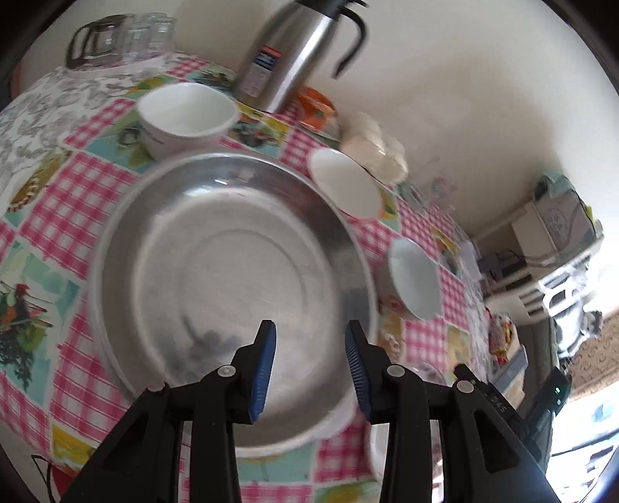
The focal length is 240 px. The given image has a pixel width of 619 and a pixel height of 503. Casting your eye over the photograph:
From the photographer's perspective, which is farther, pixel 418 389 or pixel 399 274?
pixel 399 274

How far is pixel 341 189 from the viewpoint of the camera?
320 millimetres

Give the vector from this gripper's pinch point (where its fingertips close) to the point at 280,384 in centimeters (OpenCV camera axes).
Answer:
(-2.2, 6.0, 4.4)

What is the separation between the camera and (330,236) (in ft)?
0.771

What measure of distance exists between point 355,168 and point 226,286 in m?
0.235

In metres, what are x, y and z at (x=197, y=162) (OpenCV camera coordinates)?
(-0.089, -0.083, 0.162)

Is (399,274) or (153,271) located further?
(399,274)

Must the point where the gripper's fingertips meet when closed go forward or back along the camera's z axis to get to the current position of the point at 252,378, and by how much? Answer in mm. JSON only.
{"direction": "back", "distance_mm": 57}

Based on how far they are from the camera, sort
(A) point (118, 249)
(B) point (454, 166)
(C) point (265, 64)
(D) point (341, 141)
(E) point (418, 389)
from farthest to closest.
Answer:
(B) point (454, 166) > (D) point (341, 141) > (C) point (265, 64) > (A) point (118, 249) > (E) point (418, 389)

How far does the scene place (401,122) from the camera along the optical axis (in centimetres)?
47.6

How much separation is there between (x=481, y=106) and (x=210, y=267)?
2.192ft

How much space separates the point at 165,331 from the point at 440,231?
595 millimetres

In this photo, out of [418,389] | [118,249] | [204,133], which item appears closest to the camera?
[418,389]

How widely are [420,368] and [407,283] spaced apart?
12.5 centimetres

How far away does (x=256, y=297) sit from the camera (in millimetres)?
189

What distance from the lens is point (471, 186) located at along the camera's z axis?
0.571 meters

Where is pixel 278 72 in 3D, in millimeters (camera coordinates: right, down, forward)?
(-48, -314, 290)

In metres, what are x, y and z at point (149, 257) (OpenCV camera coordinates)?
(-0.117, -0.006, 0.147)

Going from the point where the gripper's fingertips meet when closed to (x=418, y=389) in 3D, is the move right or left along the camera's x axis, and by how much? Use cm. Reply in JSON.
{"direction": "right", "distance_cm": 3.5}

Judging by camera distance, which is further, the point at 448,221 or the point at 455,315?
the point at 448,221

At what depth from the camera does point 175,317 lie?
147 millimetres

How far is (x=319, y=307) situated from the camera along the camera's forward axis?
222 millimetres

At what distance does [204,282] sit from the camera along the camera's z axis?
0.553 ft

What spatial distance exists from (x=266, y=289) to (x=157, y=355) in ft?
0.341

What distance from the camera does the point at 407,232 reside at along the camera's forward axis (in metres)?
0.421

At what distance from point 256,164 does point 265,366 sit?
0.174 metres

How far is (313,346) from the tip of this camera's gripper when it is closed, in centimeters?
8.2
